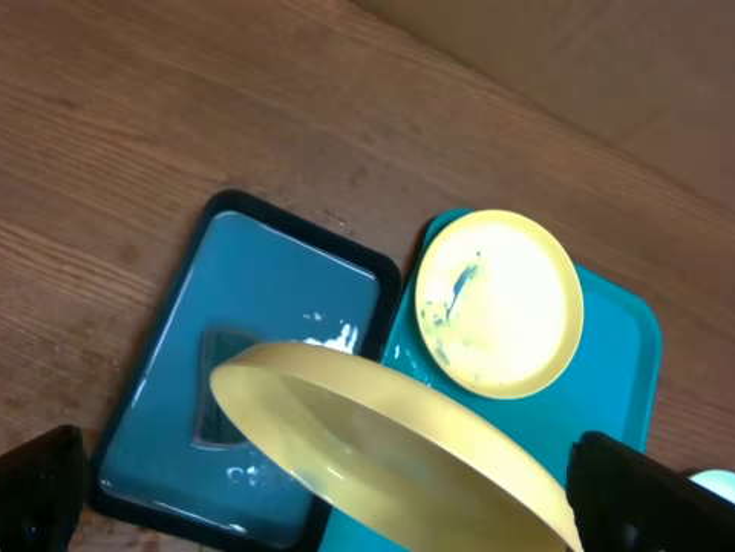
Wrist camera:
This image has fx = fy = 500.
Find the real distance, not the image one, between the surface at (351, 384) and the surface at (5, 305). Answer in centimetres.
Just about 34.3 cm.
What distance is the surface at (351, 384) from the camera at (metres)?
The depth is 0.180 m.
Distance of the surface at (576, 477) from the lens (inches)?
The camera is 3.8 in from the surface at (576, 477).
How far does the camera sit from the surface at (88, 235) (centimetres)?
Looks like 40.7 cm.
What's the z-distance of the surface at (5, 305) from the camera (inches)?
It's 14.7 in away.
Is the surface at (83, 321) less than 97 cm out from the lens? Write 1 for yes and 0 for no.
1
